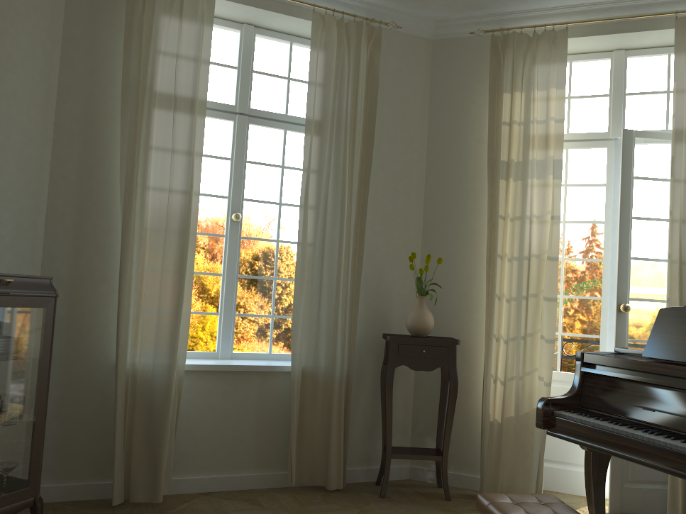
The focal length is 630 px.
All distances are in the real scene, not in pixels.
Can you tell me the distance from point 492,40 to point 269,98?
1744 millimetres

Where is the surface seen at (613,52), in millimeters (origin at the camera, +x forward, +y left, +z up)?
(4822, -2085, 1572)

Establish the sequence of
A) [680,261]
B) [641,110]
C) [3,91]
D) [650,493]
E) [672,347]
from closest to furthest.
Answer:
[672,347], [3,91], [680,261], [650,493], [641,110]

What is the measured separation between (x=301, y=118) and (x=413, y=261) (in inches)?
56.4

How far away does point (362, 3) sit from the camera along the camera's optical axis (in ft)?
15.6

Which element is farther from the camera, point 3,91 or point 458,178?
point 458,178

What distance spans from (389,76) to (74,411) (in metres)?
3.29

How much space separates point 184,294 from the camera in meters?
4.00

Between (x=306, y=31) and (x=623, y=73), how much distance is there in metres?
2.46

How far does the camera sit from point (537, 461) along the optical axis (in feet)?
14.4

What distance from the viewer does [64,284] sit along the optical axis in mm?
3981

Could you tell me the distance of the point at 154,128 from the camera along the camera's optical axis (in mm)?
4097

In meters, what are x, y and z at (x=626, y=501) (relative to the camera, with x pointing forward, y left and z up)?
(4.31, -1.96, -1.69)

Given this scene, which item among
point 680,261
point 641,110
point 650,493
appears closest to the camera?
point 680,261

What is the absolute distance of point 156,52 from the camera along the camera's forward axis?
4069 mm

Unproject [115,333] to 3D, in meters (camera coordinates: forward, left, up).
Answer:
(4.08, 1.47, -0.50)

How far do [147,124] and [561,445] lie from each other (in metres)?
3.76

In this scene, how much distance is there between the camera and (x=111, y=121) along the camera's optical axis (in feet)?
13.5

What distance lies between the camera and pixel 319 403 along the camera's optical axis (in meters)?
4.44

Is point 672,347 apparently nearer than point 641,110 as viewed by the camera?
Yes

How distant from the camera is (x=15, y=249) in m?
3.76

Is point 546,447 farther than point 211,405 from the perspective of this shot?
Yes

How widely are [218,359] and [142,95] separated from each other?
1904 mm
